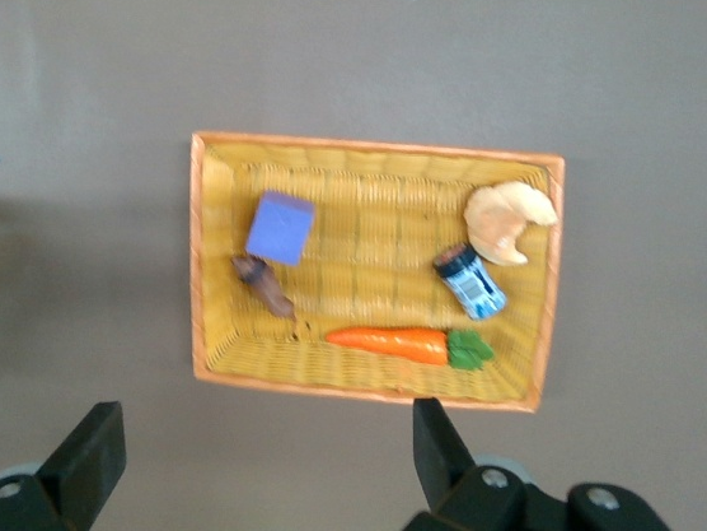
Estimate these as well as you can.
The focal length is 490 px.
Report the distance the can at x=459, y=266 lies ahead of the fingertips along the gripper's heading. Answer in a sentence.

The approach depth from the fingertips to the can at x=459, y=266 is about 14.7 in.

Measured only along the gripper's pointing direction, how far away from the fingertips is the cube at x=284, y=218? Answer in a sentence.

The forward offset of the cube at x=284, y=218 from the gripper's fingertips along the gripper's axis is 14.5 in.

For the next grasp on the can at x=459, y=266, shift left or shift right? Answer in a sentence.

In the photo, the can at x=459, y=266 is found to the right of the gripper.

